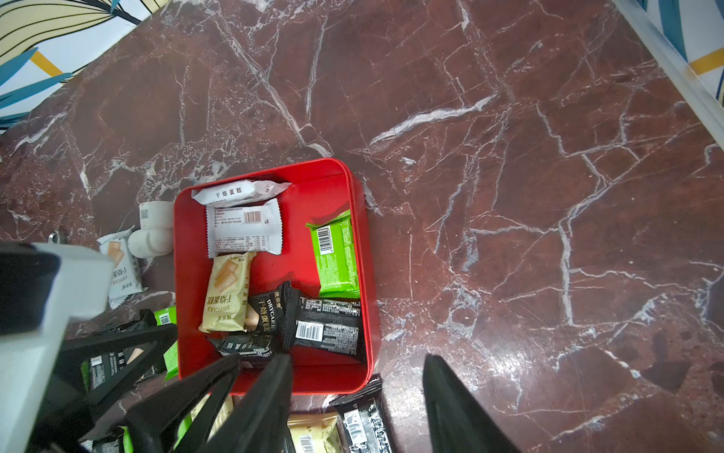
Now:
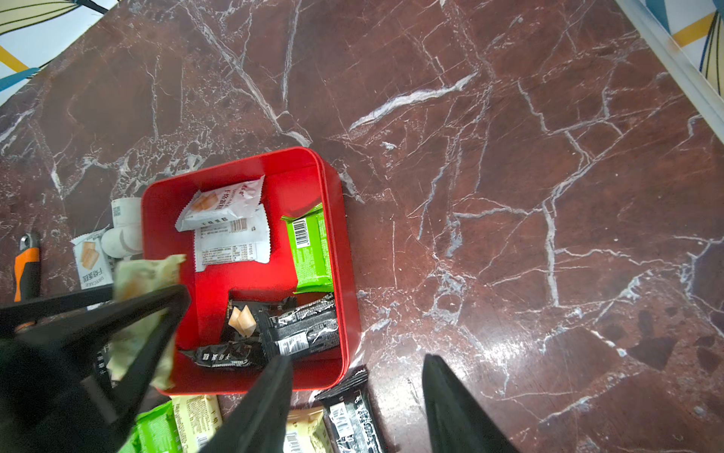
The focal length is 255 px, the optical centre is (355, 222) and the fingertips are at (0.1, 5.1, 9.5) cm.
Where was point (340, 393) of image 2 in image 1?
[354, 400]
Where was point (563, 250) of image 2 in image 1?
[578, 269]
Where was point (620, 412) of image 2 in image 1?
[632, 434]
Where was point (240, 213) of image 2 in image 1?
[265, 220]
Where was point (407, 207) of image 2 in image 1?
[424, 221]
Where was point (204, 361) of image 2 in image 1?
[228, 349]
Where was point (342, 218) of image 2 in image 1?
[366, 228]
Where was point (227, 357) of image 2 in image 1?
[249, 346]
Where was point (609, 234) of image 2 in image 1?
[625, 256]
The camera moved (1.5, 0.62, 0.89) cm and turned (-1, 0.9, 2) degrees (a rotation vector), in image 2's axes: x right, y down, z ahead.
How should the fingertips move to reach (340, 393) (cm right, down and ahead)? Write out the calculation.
Match in image 1: (354, 400)
Lens distortion: small
Corrected for the turn = (354, 400) rotated by (1, -0.9, -2) degrees = (356, 393)
Shift in x = 356 - 340 = 16 px
Pixels from centre = 356 - 355 = 1 px
Depth = (focal length × move right - pixels from centre × move ahead) / shift = (255 × 1.5 - 1 × 0.89) / 16 = (382.5 - 0.89) / 16 = 381.61 / 16 = 23.9 cm
Right of the camera ≈ -1.4 cm
Down from the camera ≈ 15.0 cm
From the fingertips = (right, down, depth) - fingertips = (-1.4, 15.0, 23.9) - (0.1, 5.1, 9.5) = (-1.5, 9.9, 14.4) cm
Between the fingers? no
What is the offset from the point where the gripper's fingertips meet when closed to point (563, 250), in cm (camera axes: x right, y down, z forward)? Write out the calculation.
Match in image 1: (578, 269)
Lens distortion: small
Corrected for the turn = (578, 269) rotated by (1, -0.9, -2) degrees = (572, 256)
Shift in x = 572 - 563 = 9 px, too small to triangulate
Estimated depth ≈ 21.9 cm
Right of the camera ≈ 17.9 cm
Down from the camera ≈ 2.2 cm
From the fingertips = (right, down, depth) - fingertips = (17.9, 2.2, 21.9) - (0.1, 5.1, 9.5) = (17.8, -2.9, 12.4) cm
Between the fingers? no
